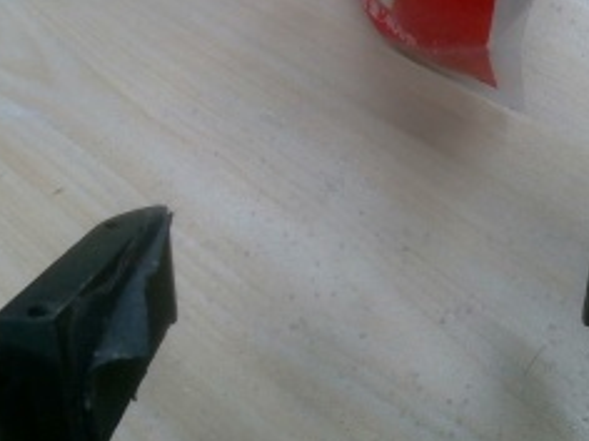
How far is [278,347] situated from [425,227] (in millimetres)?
47

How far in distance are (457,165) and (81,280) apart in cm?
10.6

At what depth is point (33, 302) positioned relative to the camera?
0.213 feet

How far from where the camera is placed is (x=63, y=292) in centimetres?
6.7

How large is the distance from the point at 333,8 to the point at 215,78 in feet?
0.154

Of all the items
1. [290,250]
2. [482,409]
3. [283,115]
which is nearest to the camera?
[482,409]

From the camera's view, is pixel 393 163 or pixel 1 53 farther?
pixel 1 53

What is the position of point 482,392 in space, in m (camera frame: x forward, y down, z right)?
(0.118, 0.038, 0.041)

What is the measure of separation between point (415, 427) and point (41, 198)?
0.116m

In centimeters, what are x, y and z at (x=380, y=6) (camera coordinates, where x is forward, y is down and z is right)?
(14.3, -5.8, 2.3)

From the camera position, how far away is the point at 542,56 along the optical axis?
6.27 inches

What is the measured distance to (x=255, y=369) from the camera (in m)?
0.126

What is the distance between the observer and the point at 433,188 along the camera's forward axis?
14.3 centimetres

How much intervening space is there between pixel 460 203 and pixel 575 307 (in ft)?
0.122

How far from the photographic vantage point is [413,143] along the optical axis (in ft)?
0.492

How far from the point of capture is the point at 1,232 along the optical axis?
152 mm

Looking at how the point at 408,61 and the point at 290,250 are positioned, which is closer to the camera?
the point at 290,250

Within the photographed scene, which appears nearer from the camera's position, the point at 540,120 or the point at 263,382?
the point at 263,382

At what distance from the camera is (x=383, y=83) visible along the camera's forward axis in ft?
0.529

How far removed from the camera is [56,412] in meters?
0.065

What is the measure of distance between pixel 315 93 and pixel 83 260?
0.342 ft

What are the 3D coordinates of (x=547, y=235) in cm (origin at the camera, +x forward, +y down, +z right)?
(13.3, 0.4, 6.4)

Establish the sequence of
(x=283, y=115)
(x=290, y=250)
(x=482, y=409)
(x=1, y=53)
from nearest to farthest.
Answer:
(x=482, y=409) < (x=290, y=250) < (x=283, y=115) < (x=1, y=53)
